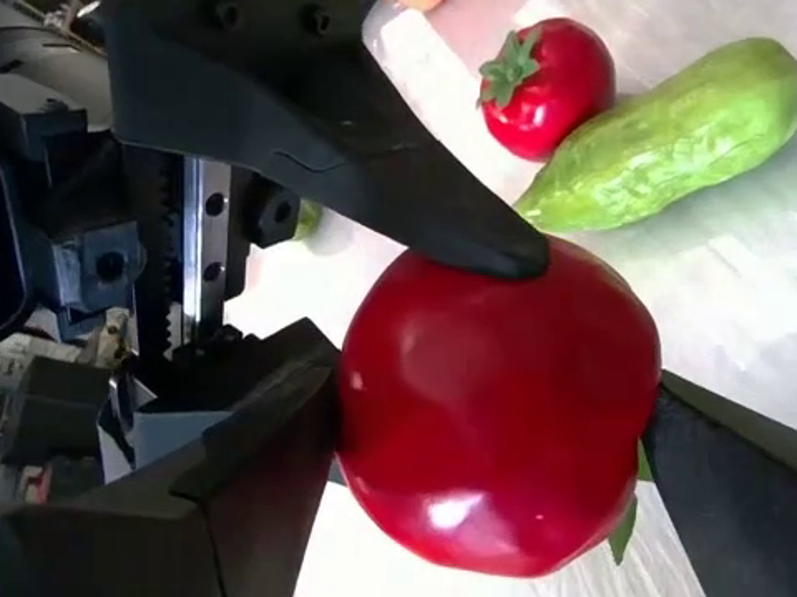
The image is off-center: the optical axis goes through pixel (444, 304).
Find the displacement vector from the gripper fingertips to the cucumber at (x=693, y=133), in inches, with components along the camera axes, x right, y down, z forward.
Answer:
(3.3, -3.3, 3.7)
